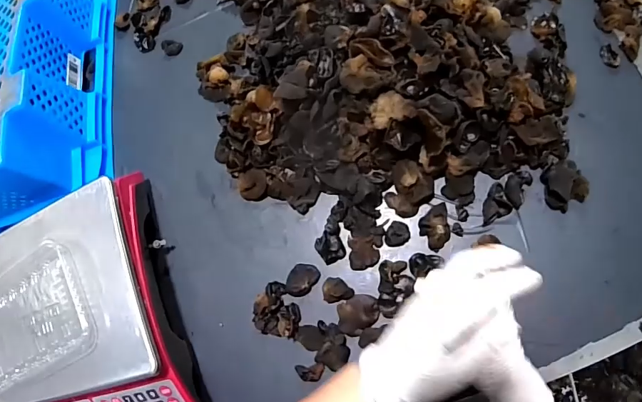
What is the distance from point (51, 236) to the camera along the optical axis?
43.3 centimetres

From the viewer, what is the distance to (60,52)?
0.543 meters

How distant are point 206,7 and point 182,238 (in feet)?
1.116

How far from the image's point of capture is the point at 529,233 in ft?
1.463

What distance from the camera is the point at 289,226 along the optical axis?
500 millimetres

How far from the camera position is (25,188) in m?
0.488

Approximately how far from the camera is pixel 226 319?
19.21 inches

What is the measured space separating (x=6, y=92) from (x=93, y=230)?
8.60 inches

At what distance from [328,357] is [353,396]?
0.160m

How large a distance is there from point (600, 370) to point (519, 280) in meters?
0.829

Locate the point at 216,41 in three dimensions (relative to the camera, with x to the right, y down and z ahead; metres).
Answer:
(-0.148, -0.226, 0.581)

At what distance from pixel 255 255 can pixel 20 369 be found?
1.079 ft

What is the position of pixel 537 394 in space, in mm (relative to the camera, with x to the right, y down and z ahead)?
(193, 173, 330)

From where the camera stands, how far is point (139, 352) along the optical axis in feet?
1.290

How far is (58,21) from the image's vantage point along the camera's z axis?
20.59 inches

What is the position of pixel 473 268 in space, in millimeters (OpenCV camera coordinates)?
(108, 48, 296)

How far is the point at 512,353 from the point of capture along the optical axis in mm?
350

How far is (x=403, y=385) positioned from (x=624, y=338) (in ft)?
1.084
